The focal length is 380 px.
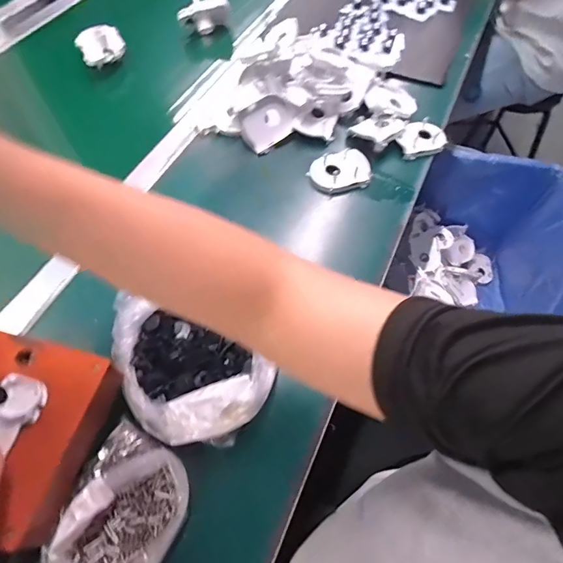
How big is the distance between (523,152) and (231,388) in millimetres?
1476

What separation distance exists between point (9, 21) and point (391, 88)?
709 millimetres

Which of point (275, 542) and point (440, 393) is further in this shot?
point (275, 542)

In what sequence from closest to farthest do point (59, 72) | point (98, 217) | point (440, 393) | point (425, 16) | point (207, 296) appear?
point (440, 393)
point (98, 217)
point (207, 296)
point (59, 72)
point (425, 16)

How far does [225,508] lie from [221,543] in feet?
0.089

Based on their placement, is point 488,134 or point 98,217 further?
point 488,134

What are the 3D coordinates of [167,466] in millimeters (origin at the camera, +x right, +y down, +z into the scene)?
(-107, 174, 358)

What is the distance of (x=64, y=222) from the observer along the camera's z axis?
8.68 inches

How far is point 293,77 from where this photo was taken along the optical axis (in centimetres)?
60.3

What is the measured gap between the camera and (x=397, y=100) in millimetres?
617

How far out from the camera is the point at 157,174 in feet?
1.815

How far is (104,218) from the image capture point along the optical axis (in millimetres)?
231

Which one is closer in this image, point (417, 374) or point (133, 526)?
point (417, 374)

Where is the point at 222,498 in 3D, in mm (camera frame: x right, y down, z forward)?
(-55, 202, 355)

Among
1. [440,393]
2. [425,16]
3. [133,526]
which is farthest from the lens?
[425,16]

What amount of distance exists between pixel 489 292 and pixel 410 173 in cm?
53.6

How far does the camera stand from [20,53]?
26.16 inches

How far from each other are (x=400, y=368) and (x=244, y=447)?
0.238 metres

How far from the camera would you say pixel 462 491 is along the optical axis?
21.3cm

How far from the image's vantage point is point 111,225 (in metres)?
0.233

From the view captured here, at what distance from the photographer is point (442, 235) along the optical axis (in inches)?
34.44

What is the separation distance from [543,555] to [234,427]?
259 millimetres

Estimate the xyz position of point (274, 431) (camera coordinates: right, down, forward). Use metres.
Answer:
(-0.007, 0.150, 0.382)
